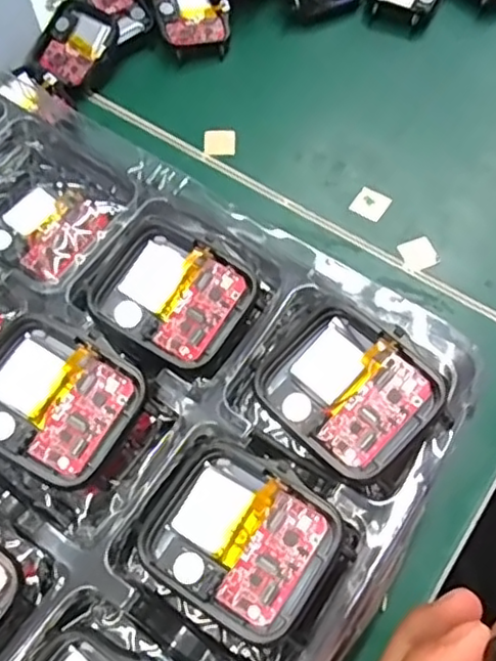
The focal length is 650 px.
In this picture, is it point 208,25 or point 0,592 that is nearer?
point 0,592

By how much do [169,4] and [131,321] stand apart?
0.798ft

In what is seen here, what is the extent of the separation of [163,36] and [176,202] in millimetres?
191

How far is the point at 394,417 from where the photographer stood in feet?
0.540

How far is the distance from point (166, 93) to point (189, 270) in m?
0.186

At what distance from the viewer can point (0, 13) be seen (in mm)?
315

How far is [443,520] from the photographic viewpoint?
0.807 feet

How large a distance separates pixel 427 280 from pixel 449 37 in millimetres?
155

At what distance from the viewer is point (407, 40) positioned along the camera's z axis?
360mm

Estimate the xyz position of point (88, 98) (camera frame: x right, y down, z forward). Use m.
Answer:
(-0.082, -0.118, 0.343)

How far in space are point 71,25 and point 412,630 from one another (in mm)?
325

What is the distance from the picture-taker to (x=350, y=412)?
6.57 inches

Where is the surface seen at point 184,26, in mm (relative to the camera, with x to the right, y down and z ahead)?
(-33, -160, 356)

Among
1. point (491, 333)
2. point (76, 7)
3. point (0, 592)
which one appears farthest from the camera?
point (76, 7)

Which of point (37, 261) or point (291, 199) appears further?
point (291, 199)

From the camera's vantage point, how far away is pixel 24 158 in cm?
21.9

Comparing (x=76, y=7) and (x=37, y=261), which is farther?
(x=76, y=7)

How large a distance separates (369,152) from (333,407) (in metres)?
0.196

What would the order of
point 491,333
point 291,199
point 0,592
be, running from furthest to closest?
point 291,199 → point 491,333 → point 0,592

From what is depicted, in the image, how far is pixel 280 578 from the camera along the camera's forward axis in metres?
0.149

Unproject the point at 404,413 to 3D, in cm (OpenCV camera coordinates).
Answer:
(4.0, 2.1, 16.5)

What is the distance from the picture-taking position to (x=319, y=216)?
31.0 centimetres

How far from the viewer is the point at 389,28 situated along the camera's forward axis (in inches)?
14.34
